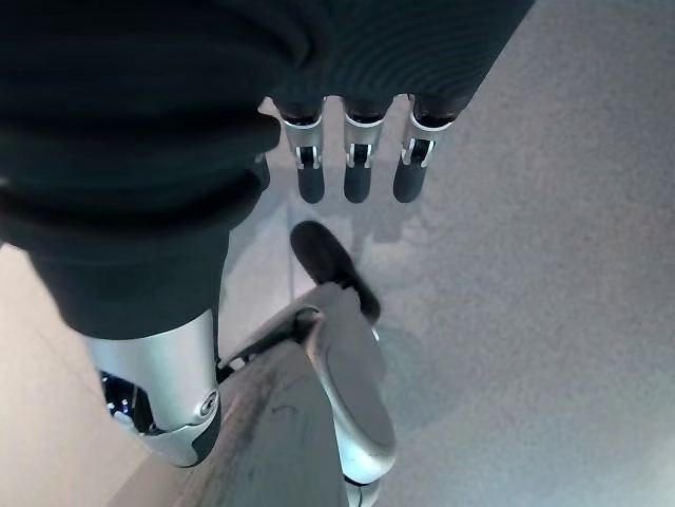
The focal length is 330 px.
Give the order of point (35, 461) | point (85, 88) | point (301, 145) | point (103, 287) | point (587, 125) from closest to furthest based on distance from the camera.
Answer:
point (85, 88)
point (103, 287)
point (301, 145)
point (587, 125)
point (35, 461)

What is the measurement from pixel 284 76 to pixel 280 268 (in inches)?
20.00

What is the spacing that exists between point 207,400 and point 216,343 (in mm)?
18

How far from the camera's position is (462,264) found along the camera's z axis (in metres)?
0.520

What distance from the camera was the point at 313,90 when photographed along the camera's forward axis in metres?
0.085

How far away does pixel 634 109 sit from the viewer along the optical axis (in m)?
0.461

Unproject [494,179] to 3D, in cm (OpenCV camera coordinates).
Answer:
(25.9, -13.4, 50.1)

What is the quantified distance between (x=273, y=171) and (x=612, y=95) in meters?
0.505

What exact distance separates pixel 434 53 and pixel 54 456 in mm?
927

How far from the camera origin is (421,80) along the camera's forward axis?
0.283 ft

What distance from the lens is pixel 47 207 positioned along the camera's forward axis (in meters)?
0.061

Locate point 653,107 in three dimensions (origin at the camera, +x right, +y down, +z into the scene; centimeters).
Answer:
(46.4, -22.5, 45.7)

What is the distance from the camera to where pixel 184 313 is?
8.9 centimetres

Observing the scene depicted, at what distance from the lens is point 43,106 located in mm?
49

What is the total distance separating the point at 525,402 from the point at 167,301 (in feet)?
1.969

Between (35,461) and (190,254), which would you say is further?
(35,461)

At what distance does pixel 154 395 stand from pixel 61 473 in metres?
0.844

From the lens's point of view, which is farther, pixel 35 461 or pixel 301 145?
pixel 35 461

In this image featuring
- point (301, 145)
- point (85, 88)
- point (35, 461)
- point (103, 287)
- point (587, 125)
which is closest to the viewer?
point (85, 88)

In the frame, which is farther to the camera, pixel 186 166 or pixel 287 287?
pixel 287 287

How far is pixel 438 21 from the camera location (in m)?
0.068

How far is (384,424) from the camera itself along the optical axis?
182 mm

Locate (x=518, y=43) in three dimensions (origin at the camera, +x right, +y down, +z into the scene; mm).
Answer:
(284, -323, 479)
